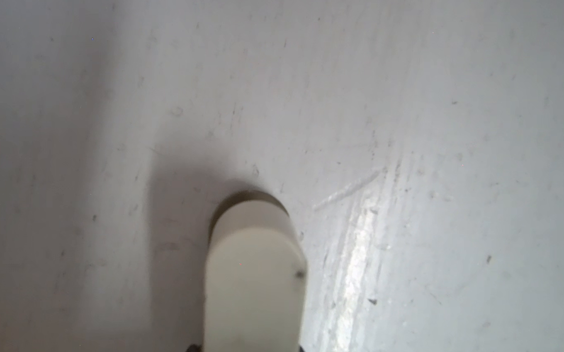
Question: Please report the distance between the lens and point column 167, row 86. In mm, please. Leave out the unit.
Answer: 93

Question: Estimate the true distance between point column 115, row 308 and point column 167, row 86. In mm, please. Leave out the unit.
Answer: 75

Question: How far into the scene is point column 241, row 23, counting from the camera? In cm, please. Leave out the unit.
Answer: 9.9

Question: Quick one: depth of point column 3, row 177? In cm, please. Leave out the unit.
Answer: 8.2

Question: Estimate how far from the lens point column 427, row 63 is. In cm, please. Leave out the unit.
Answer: 11.2

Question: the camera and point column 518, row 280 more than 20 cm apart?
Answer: nope

